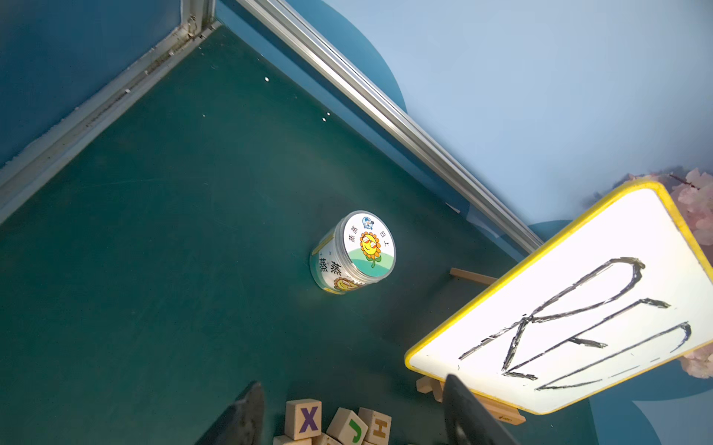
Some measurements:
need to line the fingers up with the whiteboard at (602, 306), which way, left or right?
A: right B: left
A
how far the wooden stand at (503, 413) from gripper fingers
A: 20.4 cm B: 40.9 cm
B
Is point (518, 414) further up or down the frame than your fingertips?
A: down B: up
A
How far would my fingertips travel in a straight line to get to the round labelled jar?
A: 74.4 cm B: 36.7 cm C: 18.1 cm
C
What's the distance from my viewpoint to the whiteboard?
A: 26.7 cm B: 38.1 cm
A
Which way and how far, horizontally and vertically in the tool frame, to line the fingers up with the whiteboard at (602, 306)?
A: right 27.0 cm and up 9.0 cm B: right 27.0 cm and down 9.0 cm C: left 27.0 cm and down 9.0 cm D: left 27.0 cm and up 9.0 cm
B
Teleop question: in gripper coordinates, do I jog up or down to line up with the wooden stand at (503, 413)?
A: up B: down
B
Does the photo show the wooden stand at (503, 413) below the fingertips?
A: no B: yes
B
